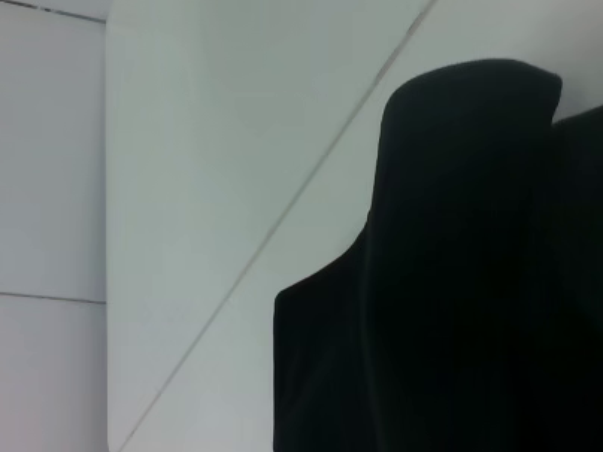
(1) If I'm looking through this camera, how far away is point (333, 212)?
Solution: 47.0 cm
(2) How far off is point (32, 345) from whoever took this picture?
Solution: 92.8 cm
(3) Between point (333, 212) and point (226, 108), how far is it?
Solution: 21.8 cm
